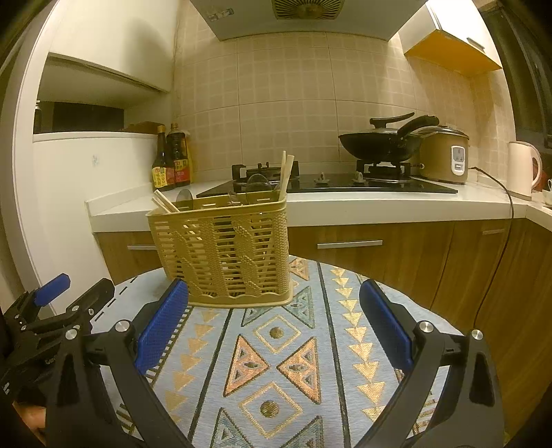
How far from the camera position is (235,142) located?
36.13 inches

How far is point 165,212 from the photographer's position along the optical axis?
0.240 metres

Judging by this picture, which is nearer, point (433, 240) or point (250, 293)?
point (250, 293)

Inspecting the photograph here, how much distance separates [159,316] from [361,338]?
21.5cm

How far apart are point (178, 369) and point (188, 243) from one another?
6.10 inches

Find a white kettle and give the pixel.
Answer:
(524, 169)

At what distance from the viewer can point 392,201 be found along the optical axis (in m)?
0.372

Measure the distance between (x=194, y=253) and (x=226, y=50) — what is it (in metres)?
1.040

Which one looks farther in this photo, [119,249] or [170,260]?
[119,249]

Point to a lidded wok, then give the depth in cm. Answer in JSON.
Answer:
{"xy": [380, 143], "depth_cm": 54.5}

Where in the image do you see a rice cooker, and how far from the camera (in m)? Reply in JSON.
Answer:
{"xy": [445, 155], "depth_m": 0.629}

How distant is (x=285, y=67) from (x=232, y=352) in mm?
1052

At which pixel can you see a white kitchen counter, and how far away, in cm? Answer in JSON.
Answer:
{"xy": [380, 203], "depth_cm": 37.6}

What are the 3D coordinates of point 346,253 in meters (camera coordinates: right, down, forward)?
(0.149, 0.062, 0.428)

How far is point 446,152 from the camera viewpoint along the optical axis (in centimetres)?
61.9

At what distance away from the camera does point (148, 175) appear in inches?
29.13

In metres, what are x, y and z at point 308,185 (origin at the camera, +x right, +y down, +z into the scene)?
(0.083, -0.096, 0.521)

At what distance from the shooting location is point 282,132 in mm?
892

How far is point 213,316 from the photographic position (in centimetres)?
26.3

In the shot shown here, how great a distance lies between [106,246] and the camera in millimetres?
470

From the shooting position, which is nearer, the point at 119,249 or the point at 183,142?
the point at 119,249

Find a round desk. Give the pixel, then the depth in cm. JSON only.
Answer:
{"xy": [276, 362], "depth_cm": 18.9}
